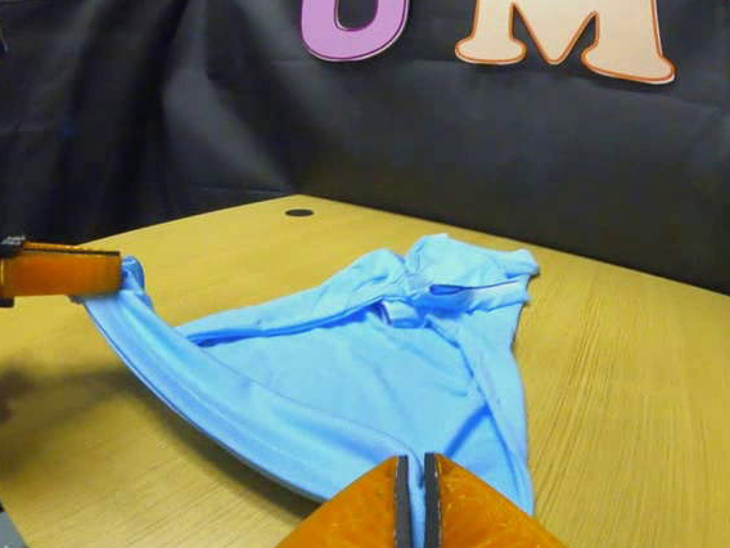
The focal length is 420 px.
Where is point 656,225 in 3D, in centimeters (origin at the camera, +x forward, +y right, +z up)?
(53.1, 46.0, 9.3)

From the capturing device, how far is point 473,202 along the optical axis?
0.688 meters

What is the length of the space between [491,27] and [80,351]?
0.744 meters

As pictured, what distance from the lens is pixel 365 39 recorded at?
0.643 m

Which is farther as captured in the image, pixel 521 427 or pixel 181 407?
pixel 521 427

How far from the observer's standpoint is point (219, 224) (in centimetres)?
68.4

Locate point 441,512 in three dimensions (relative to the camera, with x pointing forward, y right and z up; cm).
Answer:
(9.8, 2.0, -7.8)

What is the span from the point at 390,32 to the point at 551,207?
45.5 cm

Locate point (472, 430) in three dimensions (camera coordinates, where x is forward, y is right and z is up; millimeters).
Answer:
(239, 67, -114)

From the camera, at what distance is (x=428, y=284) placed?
36.5cm

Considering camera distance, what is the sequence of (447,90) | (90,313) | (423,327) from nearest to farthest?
(90,313) → (423,327) → (447,90)

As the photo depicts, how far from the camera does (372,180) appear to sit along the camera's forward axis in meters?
0.771

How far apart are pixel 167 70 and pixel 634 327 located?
43.43 inches

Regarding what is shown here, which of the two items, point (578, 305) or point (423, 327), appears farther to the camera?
point (578, 305)

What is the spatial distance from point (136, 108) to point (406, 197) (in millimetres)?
683

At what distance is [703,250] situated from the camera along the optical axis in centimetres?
49.7

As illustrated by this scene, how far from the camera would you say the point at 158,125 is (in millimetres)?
862

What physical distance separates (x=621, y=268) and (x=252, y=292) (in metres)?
0.533

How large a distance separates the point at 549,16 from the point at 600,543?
74.6 cm

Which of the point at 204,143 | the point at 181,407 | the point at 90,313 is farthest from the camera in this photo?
the point at 204,143

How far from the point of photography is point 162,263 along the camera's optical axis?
50.4 centimetres

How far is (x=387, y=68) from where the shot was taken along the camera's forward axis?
656mm
